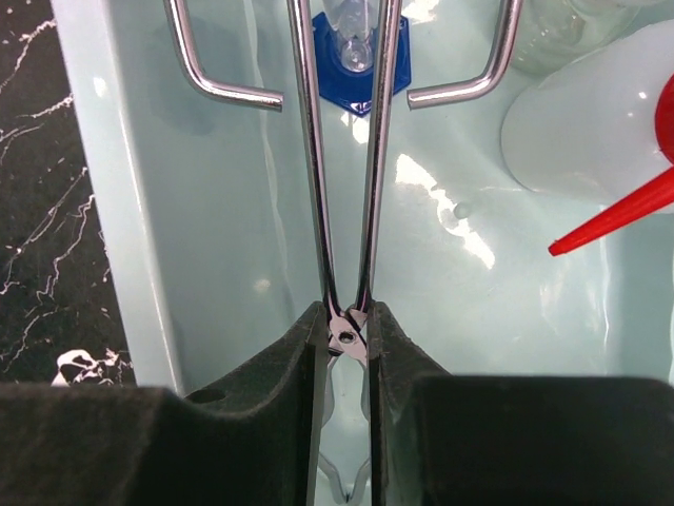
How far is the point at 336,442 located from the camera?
268 mm

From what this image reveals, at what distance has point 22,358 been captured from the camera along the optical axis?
273mm

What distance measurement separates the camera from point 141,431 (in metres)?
0.03

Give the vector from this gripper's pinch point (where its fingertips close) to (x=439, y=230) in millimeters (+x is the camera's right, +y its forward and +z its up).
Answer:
(51, 89, 31)

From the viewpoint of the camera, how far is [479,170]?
23.1 cm

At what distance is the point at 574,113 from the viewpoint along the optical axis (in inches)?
5.64

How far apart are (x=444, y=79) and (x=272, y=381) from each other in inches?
7.49

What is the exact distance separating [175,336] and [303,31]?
84 millimetres

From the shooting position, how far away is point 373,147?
123mm

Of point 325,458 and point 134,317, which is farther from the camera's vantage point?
point 325,458

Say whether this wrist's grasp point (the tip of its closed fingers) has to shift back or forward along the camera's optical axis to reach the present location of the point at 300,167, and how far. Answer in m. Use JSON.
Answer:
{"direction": "forward", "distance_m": 0.083}

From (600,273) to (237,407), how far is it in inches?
8.77

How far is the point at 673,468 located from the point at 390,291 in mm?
217

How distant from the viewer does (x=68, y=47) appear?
96mm

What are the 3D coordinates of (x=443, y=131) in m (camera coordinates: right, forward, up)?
(0.054, 0.229, 0.062)

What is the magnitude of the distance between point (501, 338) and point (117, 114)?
0.707ft

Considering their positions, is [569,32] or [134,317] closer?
[134,317]

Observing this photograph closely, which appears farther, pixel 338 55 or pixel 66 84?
pixel 66 84

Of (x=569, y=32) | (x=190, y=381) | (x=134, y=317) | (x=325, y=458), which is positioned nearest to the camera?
(x=134, y=317)

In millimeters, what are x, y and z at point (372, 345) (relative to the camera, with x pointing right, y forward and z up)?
(8, 102, -21)

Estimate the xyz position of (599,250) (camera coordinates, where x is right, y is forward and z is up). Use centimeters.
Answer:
(13.8, 22.9, 0.1)

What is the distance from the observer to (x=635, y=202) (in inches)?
3.91

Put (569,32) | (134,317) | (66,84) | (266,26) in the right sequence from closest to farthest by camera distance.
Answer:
1. (134,317)
2. (569,32)
3. (266,26)
4. (66,84)

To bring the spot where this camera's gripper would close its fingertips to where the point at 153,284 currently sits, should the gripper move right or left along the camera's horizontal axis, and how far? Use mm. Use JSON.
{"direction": "left", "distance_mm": 47}

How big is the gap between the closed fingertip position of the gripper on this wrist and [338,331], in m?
0.007

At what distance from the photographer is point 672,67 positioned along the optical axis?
11.5cm

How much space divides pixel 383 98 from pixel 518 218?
147 millimetres
